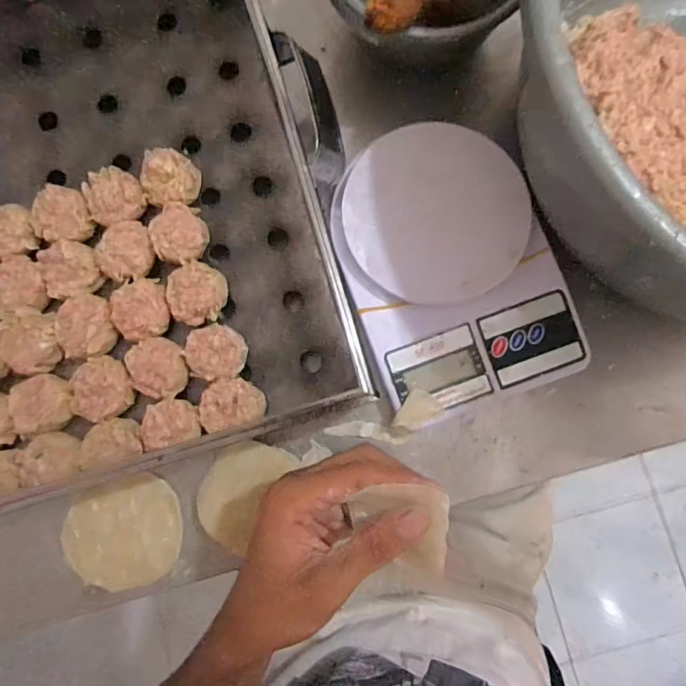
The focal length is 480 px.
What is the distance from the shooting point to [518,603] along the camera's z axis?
1.692ft

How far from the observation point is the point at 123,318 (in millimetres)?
345

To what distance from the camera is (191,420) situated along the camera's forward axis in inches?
13.19

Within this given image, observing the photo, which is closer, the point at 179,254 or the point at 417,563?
the point at 417,563

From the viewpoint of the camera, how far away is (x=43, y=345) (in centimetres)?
34.6

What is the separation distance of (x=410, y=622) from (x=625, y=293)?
0.359 m

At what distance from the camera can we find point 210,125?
378 millimetres

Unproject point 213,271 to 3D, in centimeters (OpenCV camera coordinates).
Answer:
(-9.6, -5.3, 35.5)

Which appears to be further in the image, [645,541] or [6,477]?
[645,541]

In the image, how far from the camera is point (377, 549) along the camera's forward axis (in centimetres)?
25.5

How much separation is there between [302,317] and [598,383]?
9.12 inches

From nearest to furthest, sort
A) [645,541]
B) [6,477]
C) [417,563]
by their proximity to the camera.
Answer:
[417,563] → [6,477] → [645,541]

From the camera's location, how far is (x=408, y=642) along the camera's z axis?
1.486 feet

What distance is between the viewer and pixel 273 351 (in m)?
0.361

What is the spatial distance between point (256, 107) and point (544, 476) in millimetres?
364

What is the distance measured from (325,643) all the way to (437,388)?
0.294m

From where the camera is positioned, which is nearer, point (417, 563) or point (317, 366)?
point (417, 563)

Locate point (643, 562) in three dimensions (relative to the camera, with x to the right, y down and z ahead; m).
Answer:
(0.705, 0.516, 1.124)

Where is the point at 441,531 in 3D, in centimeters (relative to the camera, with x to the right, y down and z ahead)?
(5.4, 10.3, 26.1)

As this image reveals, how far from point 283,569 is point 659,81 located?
1.332ft

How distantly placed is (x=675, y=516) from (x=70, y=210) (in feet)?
4.376

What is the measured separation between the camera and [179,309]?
34.9 cm

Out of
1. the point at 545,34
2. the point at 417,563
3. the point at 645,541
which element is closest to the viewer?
the point at 545,34
